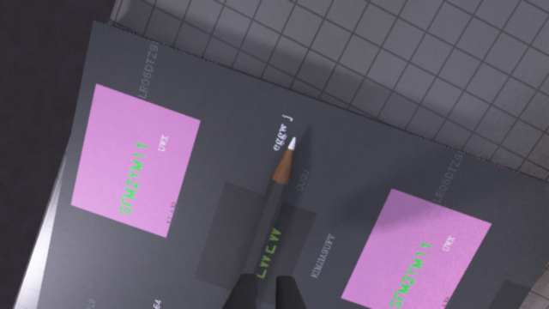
### The pencil at (267, 215) is how far from the camera (mm)?
~143 millimetres

### Depth of the book at (209, 170) from the viewer (mm)?
~147 millimetres

### Between the point at (304, 124) and the point at (58, 114), which is at greater depth?
the point at (58, 114)

### Calculate the distance from the book at (209, 170) to the point at (175, 75). Report lengths in mm.
~40 millimetres

### How far does the camera sit from the point at (208, 72) (mm)?
~137 millimetres

### How far is the point at (58, 114) located from the pencil at (267, 215) (mm)?
~503 millimetres

